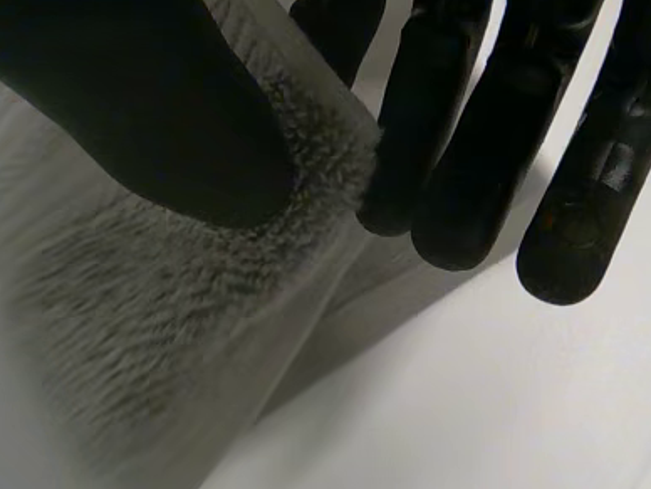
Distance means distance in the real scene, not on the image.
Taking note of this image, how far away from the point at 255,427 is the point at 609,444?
189mm

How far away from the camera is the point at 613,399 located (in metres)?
0.32

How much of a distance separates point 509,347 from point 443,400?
52 mm

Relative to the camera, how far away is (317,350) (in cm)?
23.9

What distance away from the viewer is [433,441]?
0.824 ft

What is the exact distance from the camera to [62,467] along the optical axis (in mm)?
181

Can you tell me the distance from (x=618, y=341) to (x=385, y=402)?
0.538 feet

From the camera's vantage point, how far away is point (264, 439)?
0.705 ft

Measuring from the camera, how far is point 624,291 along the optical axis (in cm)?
36.6

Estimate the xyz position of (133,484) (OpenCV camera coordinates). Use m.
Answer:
(-0.055, 0.069, 0.188)

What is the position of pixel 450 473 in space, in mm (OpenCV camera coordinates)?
(49, 89, 250)

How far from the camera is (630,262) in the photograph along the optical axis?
385 millimetres

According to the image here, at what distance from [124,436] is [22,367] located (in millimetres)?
34

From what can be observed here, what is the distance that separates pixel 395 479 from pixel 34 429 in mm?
123

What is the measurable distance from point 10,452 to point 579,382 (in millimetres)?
247

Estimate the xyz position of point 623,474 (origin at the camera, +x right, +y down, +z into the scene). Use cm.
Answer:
(14.4, 11.1, 30.6)

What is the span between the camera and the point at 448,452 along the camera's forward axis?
0.25 meters

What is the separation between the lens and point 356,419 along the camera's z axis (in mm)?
237
